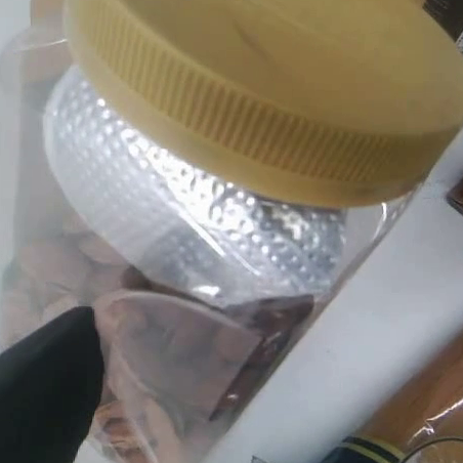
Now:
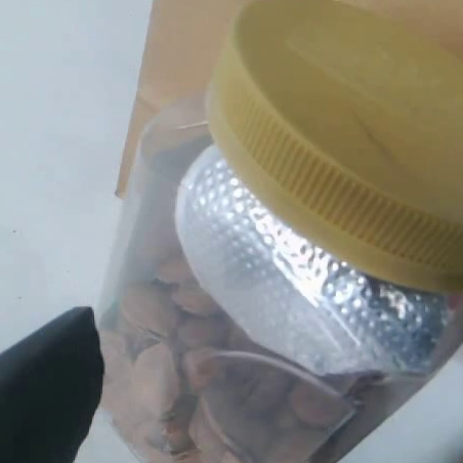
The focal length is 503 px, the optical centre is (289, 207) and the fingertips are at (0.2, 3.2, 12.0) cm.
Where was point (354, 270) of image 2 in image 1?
[242, 191]
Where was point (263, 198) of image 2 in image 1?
[132, 117]
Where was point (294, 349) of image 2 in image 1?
[189, 282]
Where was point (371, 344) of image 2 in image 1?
[266, 269]
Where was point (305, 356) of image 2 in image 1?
[202, 289]
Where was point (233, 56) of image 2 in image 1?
out of view
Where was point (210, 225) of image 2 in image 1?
[81, 154]
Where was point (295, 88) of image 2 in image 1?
out of view
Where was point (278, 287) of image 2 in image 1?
[161, 216]
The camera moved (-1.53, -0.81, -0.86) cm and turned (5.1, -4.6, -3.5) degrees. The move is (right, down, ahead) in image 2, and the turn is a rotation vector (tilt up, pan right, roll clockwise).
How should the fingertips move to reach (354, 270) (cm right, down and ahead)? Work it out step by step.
In image 1: (242, 191)
Lens distortion: small
With the camera's turn undone = (242, 191) rotated by (-5.1, 4.6, 3.5) degrees = (282, 234)
Disparity in x = 282 - 354 = -72 px
Pixels from centre = 282 - 289 = -7 px
Depth = (focal length * move right - pixels from centre * move ahead) / disparity = (503 * (-1.53) - (-7) * (-0.86)) / (-72) = (-769.59 - 6.02) / (-72) = -775.61 / (-72) = 10.8 cm
Right of the camera = (x - centre x) * depth / focal length = (354 - 289) * 10.8 / 503 = 1.4 cm
Down from the camera = (y - centre y) * depth / focal length = (270 - 207) * 10.8 / 503 = 1.4 cm
Offset = (right, down, depth) - fingertips = (1.4, 1.4, 10.8) - (0.2, 3.2, 12.0) = (1.2, -1.8, -1.2) cm
Between the fingers? no
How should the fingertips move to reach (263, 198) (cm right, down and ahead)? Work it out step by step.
In image 1: (132, 117)
Lens distortion: small
With the camera's turn undone = (132, 117) rotated by (-5.1, 4.6, 3.5) degrees = (181, 156)
Disparity in x = 181 - 263 = -82 px
Pixels from centre = 181 - 289 = -108 px
Depth = (focal length * move right - pixels from centre * move ahead) / disparity = (503 * (-1.53) - (-108) * (-0.86)) / (-82) = (-769.59 - 92.88) / (-82) = -862.47 / (-82) = 10.5 cm
Right of the camera = (x - centre x) * depth / focal length = (263 - 289) * 10.5 / 503 = -0.5 cm
Down from the camera = (y - centre y) * depth / focal length = (198 - 207) * 10.5 / 503 = -0.2 cm
Offset = (right, down, depth) - fingertips = (-0.5, -0.2, 10.5) - (0.2, 3.2, 12.0) = (-0.7, -3.4, -1.5) cm
Between the fingers? no
